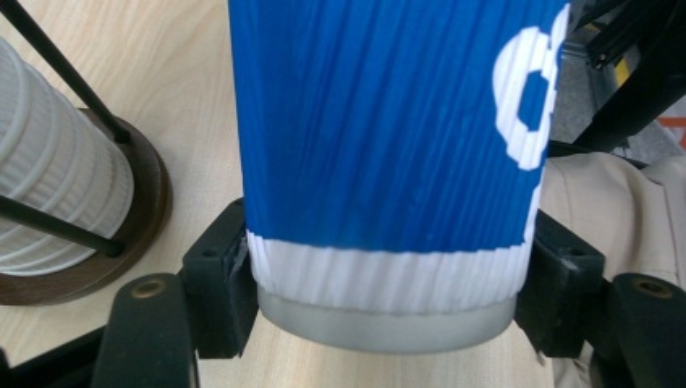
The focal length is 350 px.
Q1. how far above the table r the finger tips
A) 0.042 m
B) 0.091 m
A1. B

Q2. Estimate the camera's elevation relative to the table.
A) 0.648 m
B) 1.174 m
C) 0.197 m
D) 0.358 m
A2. C

